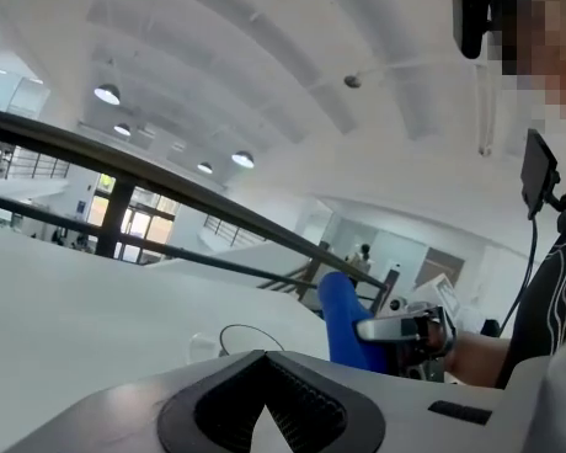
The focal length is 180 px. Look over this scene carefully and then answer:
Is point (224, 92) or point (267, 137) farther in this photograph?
point (267, 137)

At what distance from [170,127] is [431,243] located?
724.1 centimetres

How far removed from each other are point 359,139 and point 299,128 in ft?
4.43

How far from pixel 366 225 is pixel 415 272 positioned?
166.5 centimetres

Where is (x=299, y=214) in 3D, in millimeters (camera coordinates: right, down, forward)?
(374, -265, 4225)

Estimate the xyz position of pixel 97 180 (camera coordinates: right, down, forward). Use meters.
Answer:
(-5.058, -1.558, 3.799)

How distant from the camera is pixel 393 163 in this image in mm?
3094

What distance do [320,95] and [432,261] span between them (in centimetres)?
414.3

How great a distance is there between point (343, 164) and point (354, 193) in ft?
2.27

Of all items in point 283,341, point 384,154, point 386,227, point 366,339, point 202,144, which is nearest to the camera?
point 366,339

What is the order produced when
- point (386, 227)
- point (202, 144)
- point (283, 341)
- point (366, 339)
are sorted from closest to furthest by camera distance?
point (366, 339)
point (283, 341)
point (386, 227)
point (202, 144)

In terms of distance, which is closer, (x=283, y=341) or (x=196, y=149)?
(x=283, y=341)

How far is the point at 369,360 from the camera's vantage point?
6.20 inches

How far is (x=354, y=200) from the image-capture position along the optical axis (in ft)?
11.15

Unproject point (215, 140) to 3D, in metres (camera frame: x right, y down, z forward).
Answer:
(-1.910, -2.596, 5.211)

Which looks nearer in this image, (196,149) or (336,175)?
(336,175)

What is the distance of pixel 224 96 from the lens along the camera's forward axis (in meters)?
3.61

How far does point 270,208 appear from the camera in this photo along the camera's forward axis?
4.82 metres

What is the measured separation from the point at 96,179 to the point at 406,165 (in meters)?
7.25

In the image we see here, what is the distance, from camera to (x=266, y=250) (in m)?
2.73

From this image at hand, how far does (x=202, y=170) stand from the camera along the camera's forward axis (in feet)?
19.09

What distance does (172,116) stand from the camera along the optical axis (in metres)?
4.29

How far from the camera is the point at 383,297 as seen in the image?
2456 millimetres
